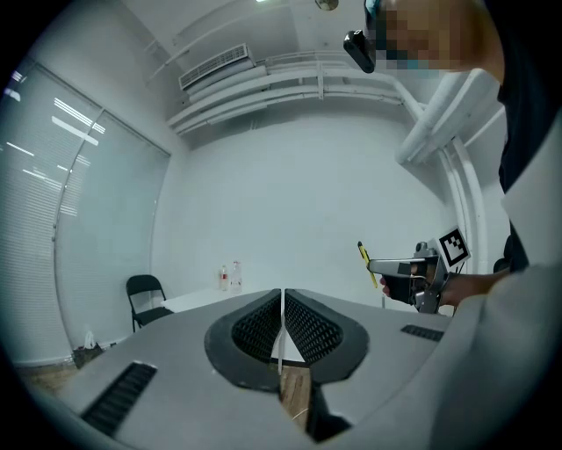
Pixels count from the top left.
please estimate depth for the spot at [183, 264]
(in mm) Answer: 1379
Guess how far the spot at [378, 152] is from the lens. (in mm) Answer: 1116
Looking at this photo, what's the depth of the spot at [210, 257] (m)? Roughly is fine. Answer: 1.31
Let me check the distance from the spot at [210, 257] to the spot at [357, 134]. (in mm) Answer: 2122
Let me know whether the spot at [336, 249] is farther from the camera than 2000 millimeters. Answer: No
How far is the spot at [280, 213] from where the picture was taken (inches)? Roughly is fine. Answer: 48
